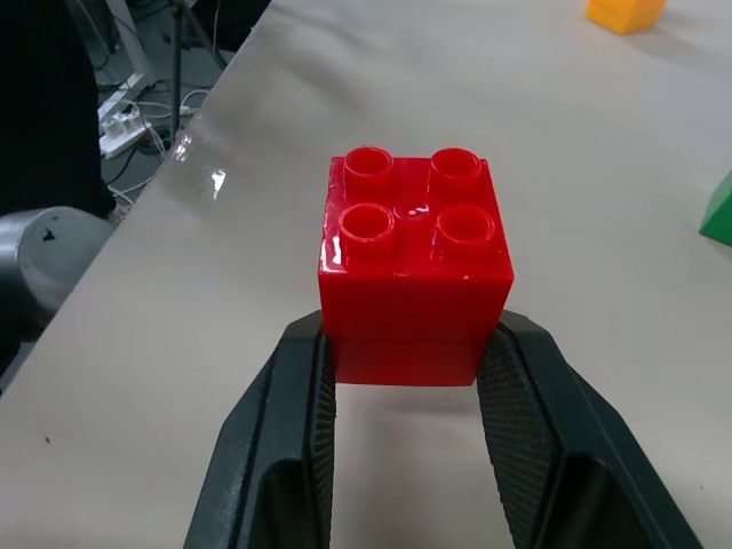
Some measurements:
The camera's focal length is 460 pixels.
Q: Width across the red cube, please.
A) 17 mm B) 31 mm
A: B)
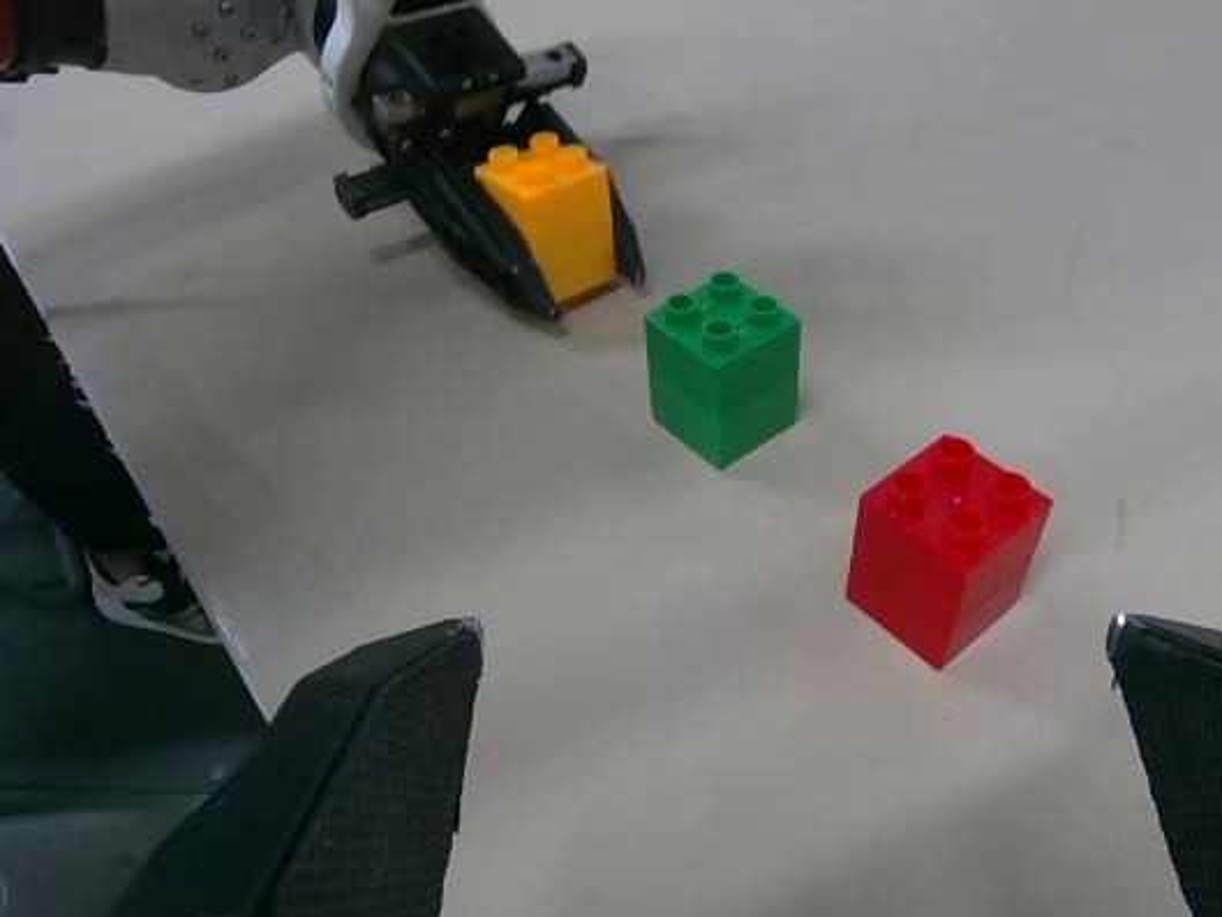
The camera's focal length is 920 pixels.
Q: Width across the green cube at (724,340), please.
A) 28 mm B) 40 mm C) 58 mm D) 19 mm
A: B)
